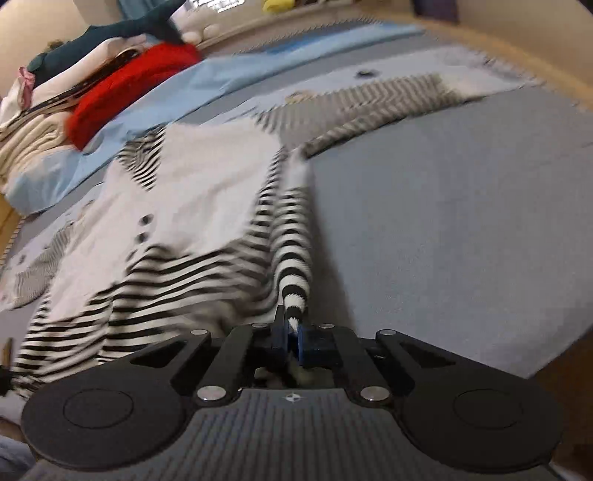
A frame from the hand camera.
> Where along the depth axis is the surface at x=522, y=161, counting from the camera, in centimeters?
25 cm
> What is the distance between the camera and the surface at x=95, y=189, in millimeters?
672 mm
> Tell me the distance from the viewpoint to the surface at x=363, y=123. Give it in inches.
15 in
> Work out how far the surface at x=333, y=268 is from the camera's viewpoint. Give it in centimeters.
26 cm
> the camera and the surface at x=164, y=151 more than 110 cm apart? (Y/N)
N
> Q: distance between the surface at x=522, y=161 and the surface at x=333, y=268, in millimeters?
287 mm
